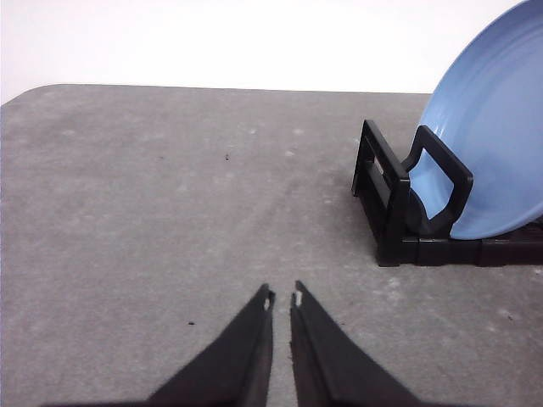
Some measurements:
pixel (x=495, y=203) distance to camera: 0.31 m.
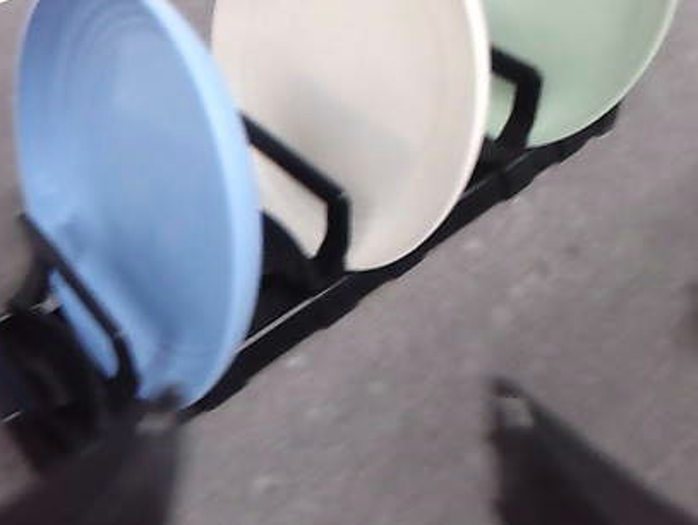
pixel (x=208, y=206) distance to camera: 0.33 m.
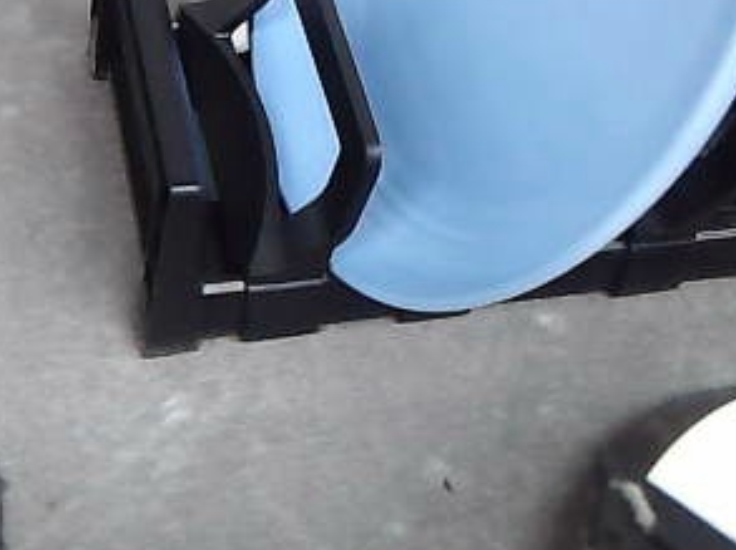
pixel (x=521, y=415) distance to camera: 0.35 m.
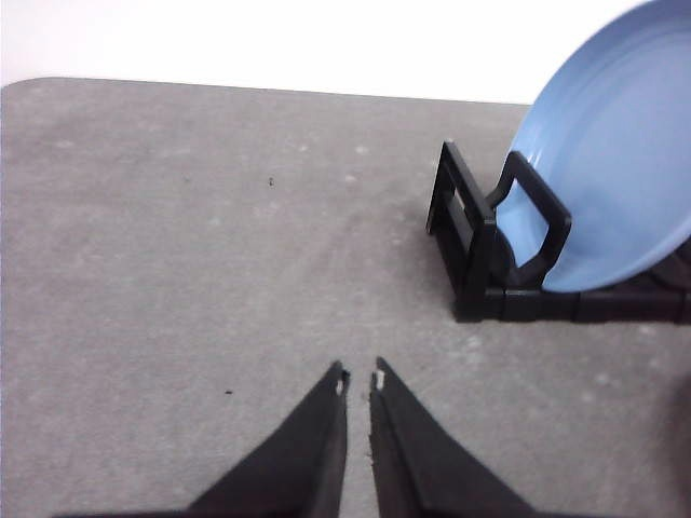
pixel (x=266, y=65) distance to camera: 0.68 m.
